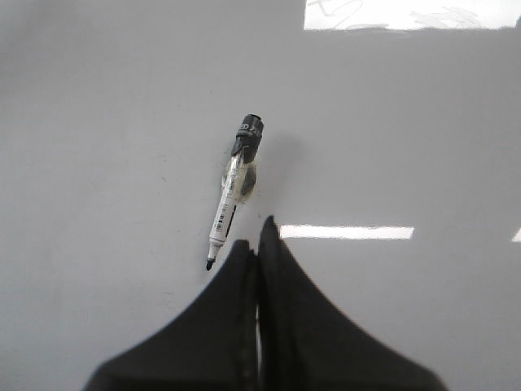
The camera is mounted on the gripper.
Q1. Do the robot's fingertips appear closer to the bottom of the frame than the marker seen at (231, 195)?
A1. yes

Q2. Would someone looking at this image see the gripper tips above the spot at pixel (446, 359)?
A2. yes

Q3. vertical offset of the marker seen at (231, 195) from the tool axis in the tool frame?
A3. down 6.0cm

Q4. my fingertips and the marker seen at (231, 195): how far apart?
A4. 22.6cm

